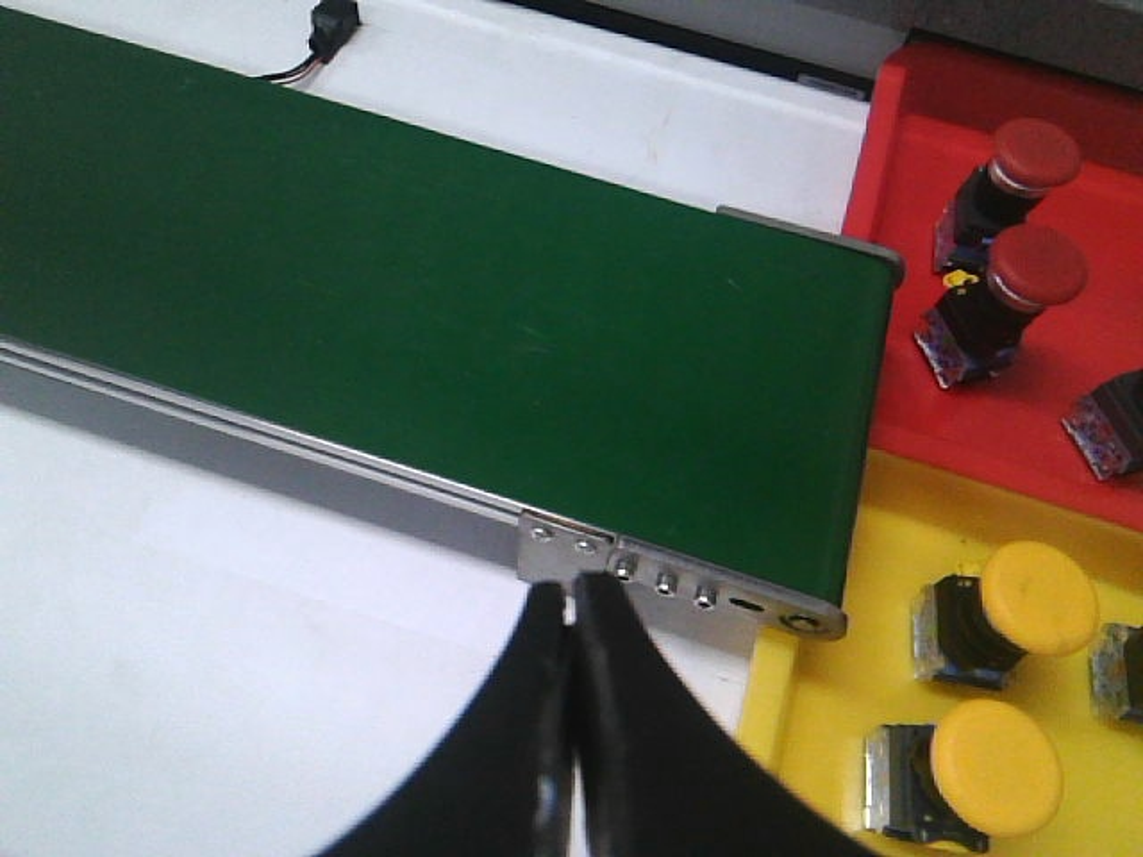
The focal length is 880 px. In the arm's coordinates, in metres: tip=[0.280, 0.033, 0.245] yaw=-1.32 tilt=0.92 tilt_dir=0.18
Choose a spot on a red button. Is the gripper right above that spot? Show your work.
Red button: at (1038, 156)
Spot straight below the gripper: (532, 844)
Gap right in the picture ≈ 0.211 m
Gap up in the picture ≈ 0.252 m
Picture right, in the arm's axes = (cos(yaw), sin(yaw)) = (cos(-1.32), sin(-1.32)) = (0.248, -0.969)
Picture up, in the arm's axes = (-sin(yaw), cos(yaw)) = (0.969, 0.248)
Move = gap right × picture right + gap up × picture up = 0.211 × (0.248, -0.969) + 0.252 × (0.969, 0.248) = (0.297, -0.142) m
Target = tip + move = (0.280, 0.033) + (0.297, -0.142) = (0.577, -0.109) m
Length of the move = √(0.297² + (-0.142)²) = 0.329 m
Lined up (within 0.02 m)? 0.329 ≥ 0.02, so no
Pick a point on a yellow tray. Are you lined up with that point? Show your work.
Yellow tray: at (931, 525)
Spot straight below the gripper: (532, 844)
Gap right in the picture ≈ 0.168 m
Gap up in the picture ≈ 0.118 m
Picture right, in the arm's axes = (cos(yaw), sin(yaw)) = (cos(-1.32), sin(-1.32)) = (0.248, -0.969)
Picture up, in the arm's axes = (-sin(yaw), cos(yaw)) = (0.969, 0.248)
Move = gap right × picture right + gap up × picture up = 0.168 × (0.248, -0.969) + 0.118 × (0.969, 0.248) = (0.156, -0.134) m
Target = tip + move = (0.280, 0.033) + (0.156, -0.134) = (0.436, -0.101) m
Length of the move = √(0.156² + (-0.134)²) = 0.206 m
Lined up (within 0.02 m)? 0.206 ≥ 0.02, so no
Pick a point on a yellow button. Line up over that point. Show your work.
Yellow button: at (997, 775)
Spot straight below the gripper: (532, 844)
Gap right in the picture ≈ 0.133 m
Gap up in the picture ≈ 0.009 m
Picture right, in the arm's axes = (cos(yaw), sin(yaw)) = (cos(-1.32), sin(-1.32)) = (0.248, -0.969)
Picture up, in the arm's axes = (-sin(yaw), cos(yaw)) = (0.969, 0.248)
Move = gap right × picture right + gap up × picture up = 0.133 × (0.248, -0.969) + 0.009 × (0.969, 0.248) = (0.042, -0.127) m
Target = tip + move = (0.280, 0.033) + (0.042, -0.127) = (0.322, -0.094) m
Length of the move = √(0.042² + (-0.127)²) = 0.134 m
Lined up before moving (within 0.02 m)? 0.134 ≥ 0.02, so no
